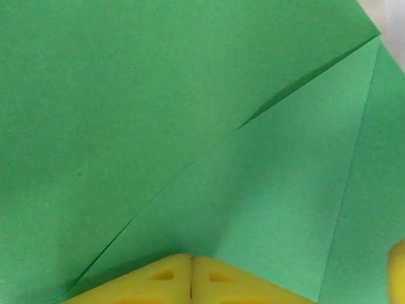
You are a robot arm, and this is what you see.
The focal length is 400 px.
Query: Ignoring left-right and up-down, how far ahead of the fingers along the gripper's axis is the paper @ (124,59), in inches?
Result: Close to 0.3 in.
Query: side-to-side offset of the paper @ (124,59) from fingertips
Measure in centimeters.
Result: Probably 1.3 cm to the left.
